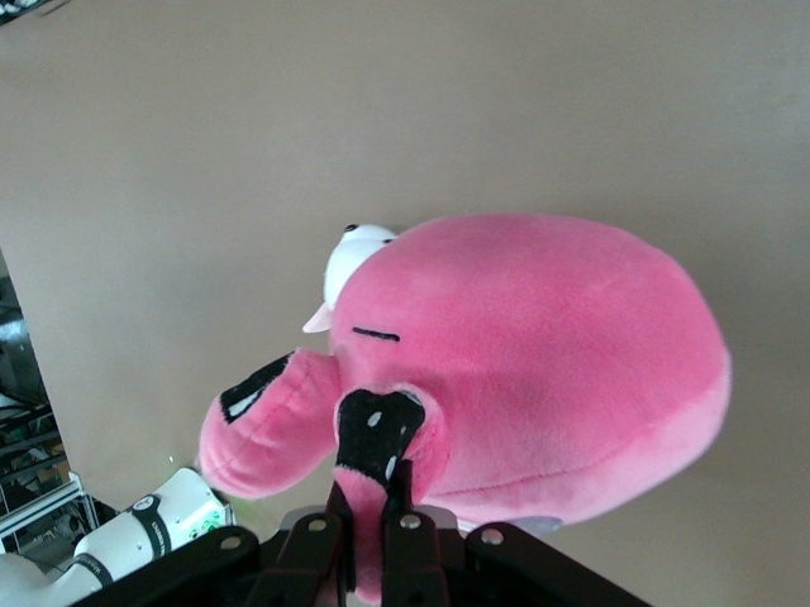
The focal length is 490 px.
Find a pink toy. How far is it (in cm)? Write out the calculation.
Location: (535, 357)
Edge pixels: (203, 474), (694, 286)
Apparent span = sqrt((694 - 203)^2 + (474 - 286)^2) = 526 px
Real span ≈ 22.1 cm
Depth = focal length * real span / apparent span = 490 * 22.1 / 526 = 20.6 cm
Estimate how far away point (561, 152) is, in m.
0.503
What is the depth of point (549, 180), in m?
0.517
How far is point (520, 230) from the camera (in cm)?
23.2
